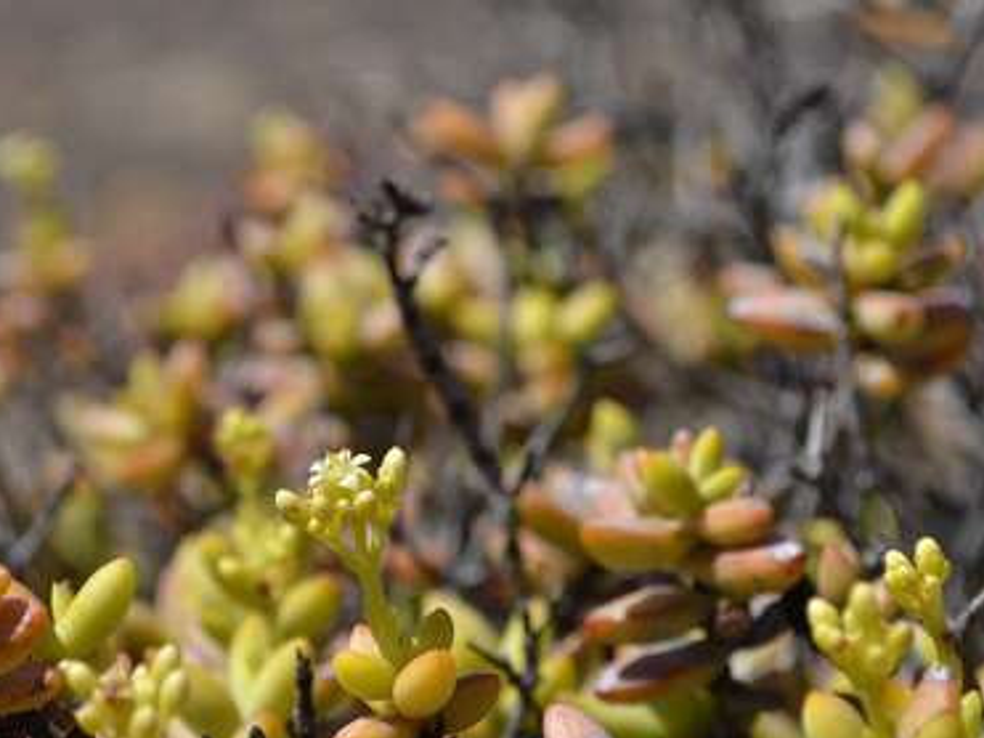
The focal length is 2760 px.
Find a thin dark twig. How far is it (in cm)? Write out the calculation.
Pixel: (423, 335)
Edges: (383, 184), (497, 497)
Apparent span = sqrt((497 - 383)**2 + (497 - 184)**2) = 333 px
Real span ~ 4.6 cm
Distance from the camera = focal length * real span / apparent span = 2760 * 4.6 / 333 = 38.1 cm
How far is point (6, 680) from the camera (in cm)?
31.4
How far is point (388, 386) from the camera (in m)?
0.470
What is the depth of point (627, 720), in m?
0.352
